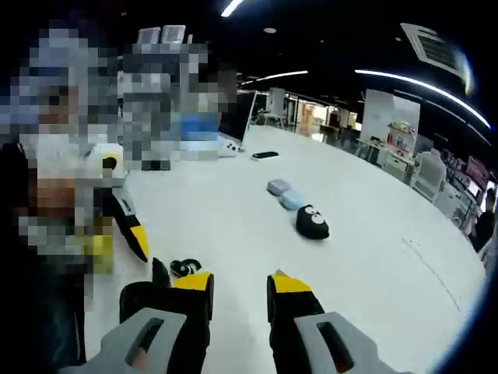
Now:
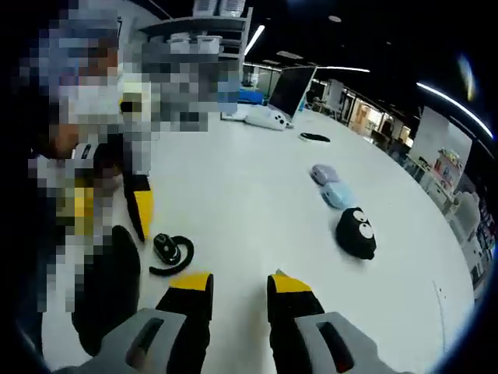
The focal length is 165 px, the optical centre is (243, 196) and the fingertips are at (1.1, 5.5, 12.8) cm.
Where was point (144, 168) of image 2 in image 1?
[131, 210]
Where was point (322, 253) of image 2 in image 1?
[289, 243]
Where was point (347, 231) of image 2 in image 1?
[303, 223]
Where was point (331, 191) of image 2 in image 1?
[285, 198]
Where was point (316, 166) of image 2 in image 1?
[270, 182]
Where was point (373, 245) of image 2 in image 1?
[326, 227]
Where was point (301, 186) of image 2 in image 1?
[260, 201]
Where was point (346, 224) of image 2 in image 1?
[302, 219]
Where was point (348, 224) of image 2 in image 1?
[303, 218]
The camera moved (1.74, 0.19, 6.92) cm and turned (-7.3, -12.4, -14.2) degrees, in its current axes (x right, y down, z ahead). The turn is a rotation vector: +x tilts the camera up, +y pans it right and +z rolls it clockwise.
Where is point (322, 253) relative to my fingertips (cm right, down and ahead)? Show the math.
Same point in image 1: (289, 243)
Lens distortion: too large to triangulate
Depth ≈ 15.9 cm
Right of the camera ≈ 8.7 cm
Down from the camera ≈ 6.3 cm
Offset = (right, down, depth) - fingertips = (8.7, 6.3, 15.9) - (1.1, 5.5, 12.8) = (7.6, 0.8, 3.1) cm
Would closing now pinch that exact spot? no
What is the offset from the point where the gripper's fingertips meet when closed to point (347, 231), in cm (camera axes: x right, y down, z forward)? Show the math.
Same point in image 1: (303, 223)
Lens distortion: too large to triangulate
Depth ≈ 16.0 cm
Right of the camera ≈ 12.0 cm
Down from the camera ≈ 4.0 cm
Offset = (right, down, depth) - fingertips = (12.0, 4.0, 16.0) - (1.1, 5.5, 12.8) = (10.9, -1.5, 3.2) cm
Would closing now pinch that exact spot? no
